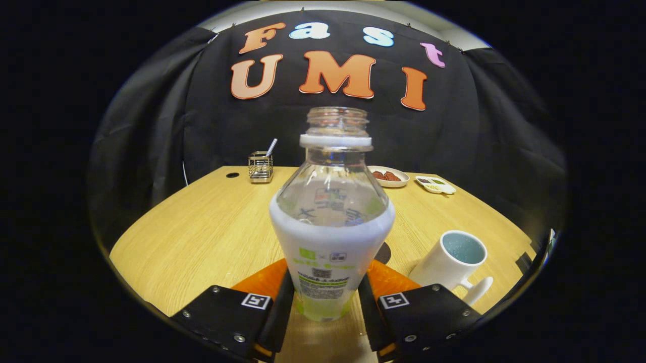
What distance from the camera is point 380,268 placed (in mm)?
113

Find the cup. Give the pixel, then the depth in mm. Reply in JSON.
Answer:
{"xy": [452, 264], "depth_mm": 131}

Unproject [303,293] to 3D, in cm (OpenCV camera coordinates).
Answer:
(-1.8, 8.9, 9.7)

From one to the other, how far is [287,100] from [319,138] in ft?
2.372

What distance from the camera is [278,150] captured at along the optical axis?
725 millimetres

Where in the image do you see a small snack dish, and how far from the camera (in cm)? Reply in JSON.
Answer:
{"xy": [435, 184], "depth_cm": 56.0}

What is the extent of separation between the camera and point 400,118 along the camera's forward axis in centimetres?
68.9

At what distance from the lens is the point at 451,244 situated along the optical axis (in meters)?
0.181

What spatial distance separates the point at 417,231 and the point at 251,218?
36.0cm

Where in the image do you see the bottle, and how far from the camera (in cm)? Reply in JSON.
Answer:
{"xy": [330, 227], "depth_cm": 6.6}

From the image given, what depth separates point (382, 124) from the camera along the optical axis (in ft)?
2.294

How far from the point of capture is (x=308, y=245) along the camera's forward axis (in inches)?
2.68

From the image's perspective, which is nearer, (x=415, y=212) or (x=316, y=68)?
(x=415, y=212)

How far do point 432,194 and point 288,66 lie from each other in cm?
87.9

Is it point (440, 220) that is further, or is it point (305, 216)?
point (440, 220)

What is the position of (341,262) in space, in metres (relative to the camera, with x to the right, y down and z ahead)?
(0.007, 0.041, 0.072)

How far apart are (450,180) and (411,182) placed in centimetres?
50.3

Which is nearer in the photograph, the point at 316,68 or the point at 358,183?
the point at 358,183

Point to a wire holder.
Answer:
(260, 167)

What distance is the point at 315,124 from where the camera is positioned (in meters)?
0.073

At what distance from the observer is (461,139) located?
739 millimetres

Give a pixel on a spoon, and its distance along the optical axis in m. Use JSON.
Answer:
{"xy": [271, 147], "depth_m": 0.540}
